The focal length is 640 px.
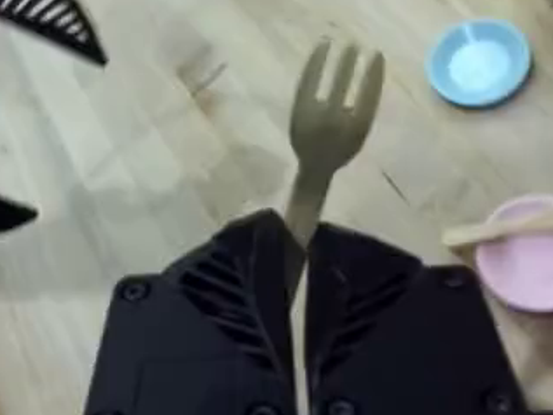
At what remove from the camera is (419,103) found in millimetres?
511

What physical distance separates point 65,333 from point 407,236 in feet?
1.018

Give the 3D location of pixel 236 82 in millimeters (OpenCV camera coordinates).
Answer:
(-38, -118, 599)

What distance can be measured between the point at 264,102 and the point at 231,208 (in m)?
0.104

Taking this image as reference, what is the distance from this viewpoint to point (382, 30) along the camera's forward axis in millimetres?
553

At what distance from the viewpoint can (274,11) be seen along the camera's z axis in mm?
612

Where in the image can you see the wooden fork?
[328, 128]

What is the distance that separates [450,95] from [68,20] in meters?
0.288

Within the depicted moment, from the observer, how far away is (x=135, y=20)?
2.265 ft

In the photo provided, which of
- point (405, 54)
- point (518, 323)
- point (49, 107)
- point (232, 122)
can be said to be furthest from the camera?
point (49, 107)

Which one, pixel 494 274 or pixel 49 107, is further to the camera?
pixel 49 107

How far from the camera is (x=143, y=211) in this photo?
0.586 meters

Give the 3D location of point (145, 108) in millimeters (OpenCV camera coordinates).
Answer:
(-130, -99, 634)

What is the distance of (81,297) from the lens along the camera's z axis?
579 mm

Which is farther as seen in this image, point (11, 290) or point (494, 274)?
point (11, 290)

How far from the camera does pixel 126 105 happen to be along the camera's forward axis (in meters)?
0.647

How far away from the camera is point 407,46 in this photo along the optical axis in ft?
1.757

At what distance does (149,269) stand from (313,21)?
0.271 m
